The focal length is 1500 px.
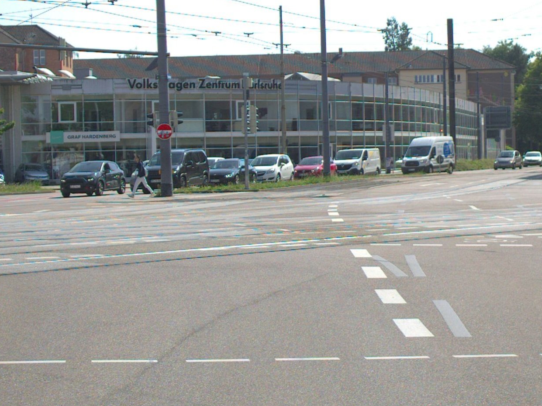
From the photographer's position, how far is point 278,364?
11408 millimetres

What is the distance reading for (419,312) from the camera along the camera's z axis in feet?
49.6

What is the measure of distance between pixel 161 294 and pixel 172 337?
12.7ft

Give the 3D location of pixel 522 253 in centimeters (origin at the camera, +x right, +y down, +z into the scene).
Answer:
(378, 76, 2253)

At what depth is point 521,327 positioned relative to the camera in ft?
45.3

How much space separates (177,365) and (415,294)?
6.13 m

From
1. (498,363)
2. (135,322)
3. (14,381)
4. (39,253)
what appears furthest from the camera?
(39,253)

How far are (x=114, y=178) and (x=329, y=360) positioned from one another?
51754 millimetres

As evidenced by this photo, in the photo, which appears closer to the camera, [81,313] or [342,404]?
[342,404]

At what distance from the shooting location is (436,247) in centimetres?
2347

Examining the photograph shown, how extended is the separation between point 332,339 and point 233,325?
129 cm

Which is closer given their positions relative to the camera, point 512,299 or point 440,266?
point 512,299

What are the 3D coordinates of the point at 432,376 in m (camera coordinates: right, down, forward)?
(1.17, 1.25, 10.88)

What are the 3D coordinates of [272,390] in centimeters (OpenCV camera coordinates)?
(1, 125, 1009)

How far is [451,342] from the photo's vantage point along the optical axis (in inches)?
504

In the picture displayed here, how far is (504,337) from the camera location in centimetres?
1312

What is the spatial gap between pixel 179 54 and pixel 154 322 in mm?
42172

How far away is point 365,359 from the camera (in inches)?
460

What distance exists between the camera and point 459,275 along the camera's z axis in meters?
19.2

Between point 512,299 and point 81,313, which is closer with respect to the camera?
point 81,313

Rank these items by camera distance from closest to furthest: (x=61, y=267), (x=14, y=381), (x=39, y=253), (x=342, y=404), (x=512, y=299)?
1. (x=342, y=404)
2. (x=14, y=381)
3. (x=512, y=299)
4. (x=61, y=267)
5. (x=39, y=253)

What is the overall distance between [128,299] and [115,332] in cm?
302

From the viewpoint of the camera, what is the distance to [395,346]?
12.5m
